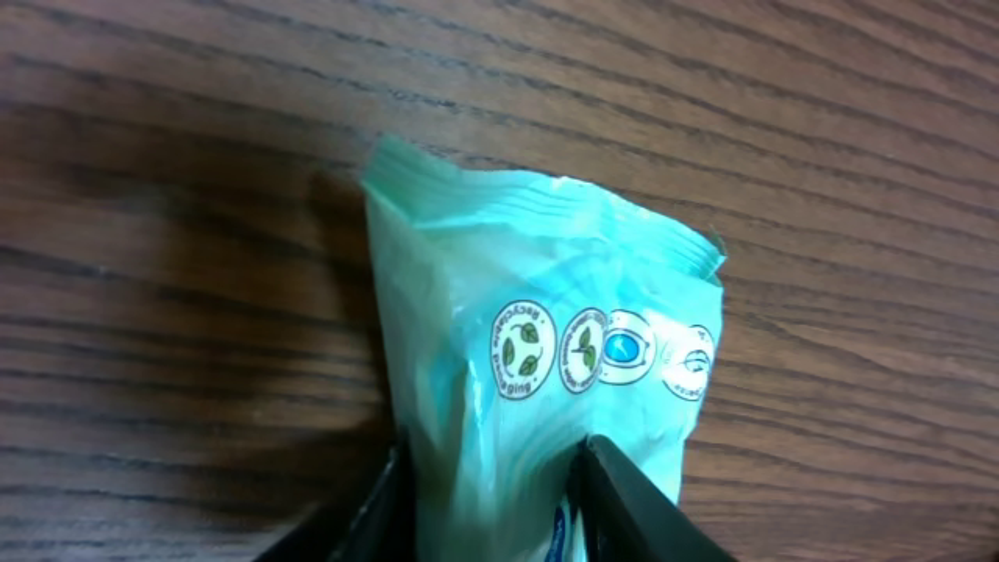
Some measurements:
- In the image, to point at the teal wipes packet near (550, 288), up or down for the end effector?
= up
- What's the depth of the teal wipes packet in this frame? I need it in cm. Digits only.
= 8.5
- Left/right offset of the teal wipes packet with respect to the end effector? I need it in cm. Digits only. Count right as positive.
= +1.0
